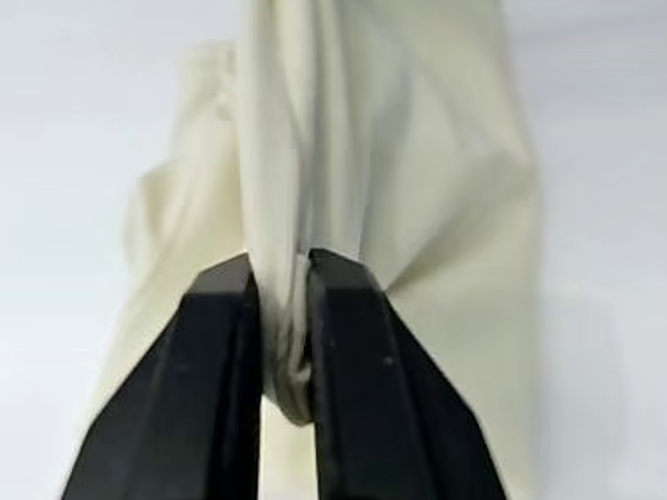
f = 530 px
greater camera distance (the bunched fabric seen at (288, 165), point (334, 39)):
Point (334, 39).
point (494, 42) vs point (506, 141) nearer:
Point (506, 141).
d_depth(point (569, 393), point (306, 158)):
3 in.
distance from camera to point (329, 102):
5 in.
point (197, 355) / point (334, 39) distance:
3 in.
